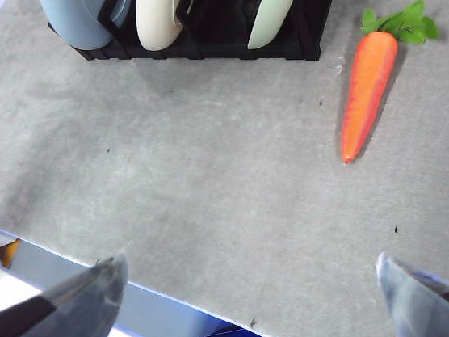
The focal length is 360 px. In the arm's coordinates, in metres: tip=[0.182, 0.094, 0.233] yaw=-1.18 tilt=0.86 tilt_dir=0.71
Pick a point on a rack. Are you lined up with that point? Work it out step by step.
Rack: pixel (210, 33)
Spot straight below the gripper: (338, 323)
Gap right in the picture ≈ -0.133 m
Gap up in the picture ≈ 0.367 m
Picture right, in the arm's axes = (cos(yaw), sin(yaw)) = (cos(-1.18), sin(-1.18)) = (0.381, -0.925)
Picture up, in the arm's axes = (-sin(yaw), cos(yaw)) = (0.925, 0.381)
Move = gap right * picture right + gap up * picture up = -0.133 * (0.381, -0.925) + 0.367 * (0.925, 0.381) = (0.289, 0.263) m
Target = tip + move = (0.182, 0.094) + (0.289, 0.263) = (0.471, 0.357) m
Length of the move = sqrt(0.289^2 + 0.263^2) = 0.391 m
Lined up (within 0.02 m)? 0.391 >= 0.02, so no
